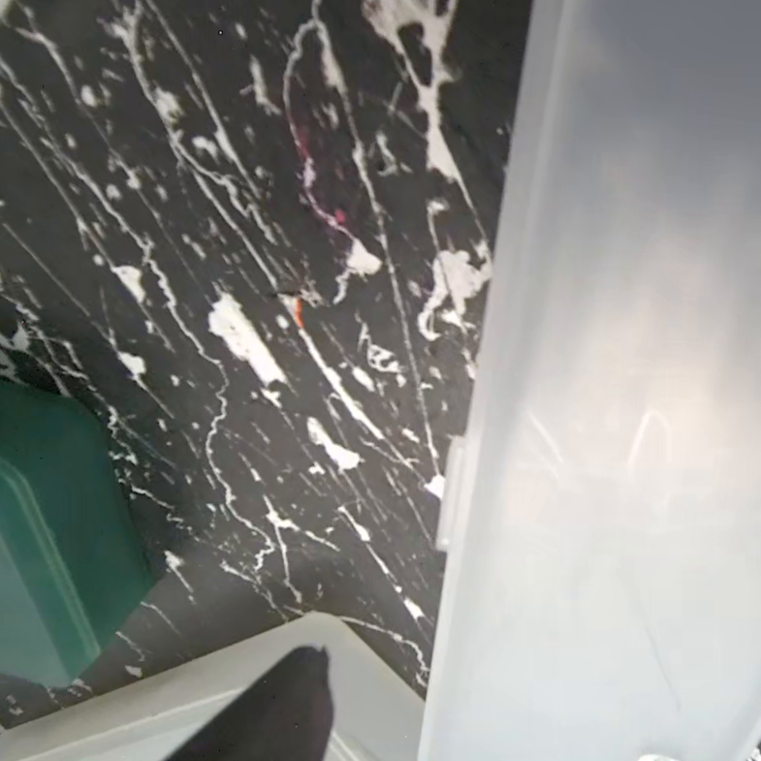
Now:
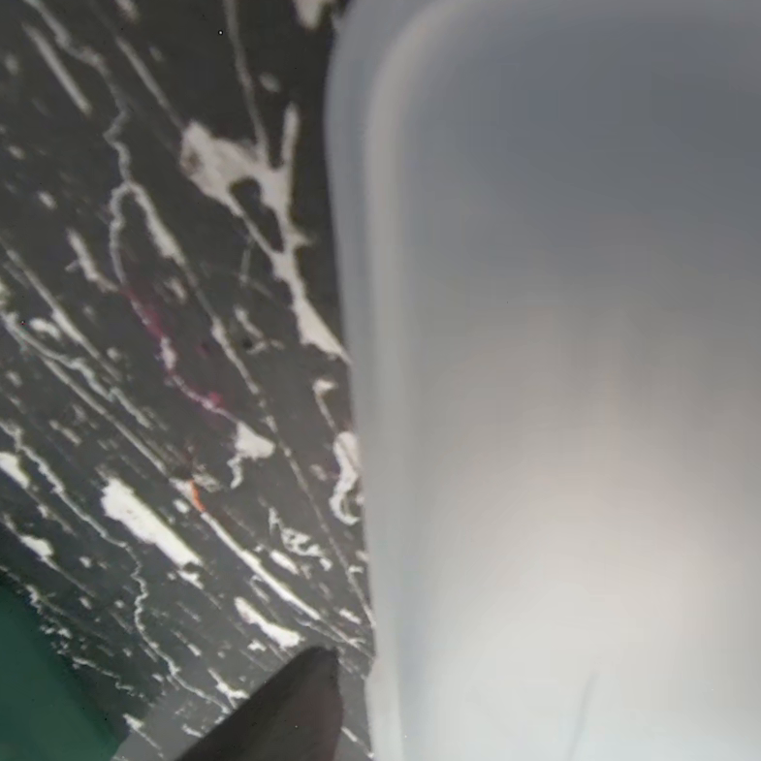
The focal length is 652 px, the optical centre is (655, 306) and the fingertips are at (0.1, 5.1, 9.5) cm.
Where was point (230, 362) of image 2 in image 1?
[361, 182]
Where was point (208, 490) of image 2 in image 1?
[312, 305]
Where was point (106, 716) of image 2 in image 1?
[147, 553]
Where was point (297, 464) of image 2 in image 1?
[397, 281]
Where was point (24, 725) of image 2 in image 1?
[88, 540]
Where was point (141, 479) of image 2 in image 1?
[252, 294]
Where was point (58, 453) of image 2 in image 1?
[182, 267]
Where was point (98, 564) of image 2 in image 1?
[186, 383]
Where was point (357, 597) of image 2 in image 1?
[421, 415]
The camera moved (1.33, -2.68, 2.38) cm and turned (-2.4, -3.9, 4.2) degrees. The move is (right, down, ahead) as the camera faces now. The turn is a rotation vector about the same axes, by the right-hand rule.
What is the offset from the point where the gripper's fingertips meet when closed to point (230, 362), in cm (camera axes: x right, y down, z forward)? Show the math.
In image 1: (361, 182)
Lens distortion: small
Without the rotation = (361, 182) rotated by (2.4, 3.9, -4.2) degrees = (402, 177)
Parallax in y = 177 - 362 = -185 px
Pixels from centre = 177 - 306 = -129 px
Depth = (focal length * move down - pixels from centre * move ahead) / parallax = (652 * (-2.68) - (-129) * 2.38) / (-185) = (-1747.36 - (-307.02)) / (-185) = -1440.34 / (-185) = 7.8 cm
Right of the camera = (x - centre x) * depth / focal length = (230 - 655) * 7.8 / 652 = -5.1 cm
Down from the camera = (y - centre y) * depth / focal length = (362 - 306) * 7.8 / 652 = 0.7 cm
Offset = (right, down, depth) - fingertips = (-5.1, 0.7, 7.8) - (0.1, 5.1, 9.5) = (-5.2, -4.4, -1.7) cm
Between the fingers? no
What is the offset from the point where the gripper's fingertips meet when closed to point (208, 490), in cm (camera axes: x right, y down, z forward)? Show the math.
In image 1: (312, 305)
Lens distortion: small
Without the rotation = (312, 305) rotated by (2.4, 3.9, -4.2) degrees = (367, 301)
Parallax in y = 301 - 490 = -189 px
Pixels from centre = 301 - 306 = -5 px
Depth = (focal length * move down - pixels from centre * move ahead) / parallax = (652 * (-2.68) - (-5) * 2.38) / (-189) = (-1747.36 - (-11.9)) / (-189) = -1735.46 / (-189) = 9.2 cm
Right of the camera: about -6.3 cm
Down from the camera: about 2.4 cm
Offset = (right, down, depth) - fingertips = (-6.3, 2.4, 9.2) - (0.1, 5.1, 9.5) = (-6.4, -2.7, -0.3) cm
Between the fingers? no
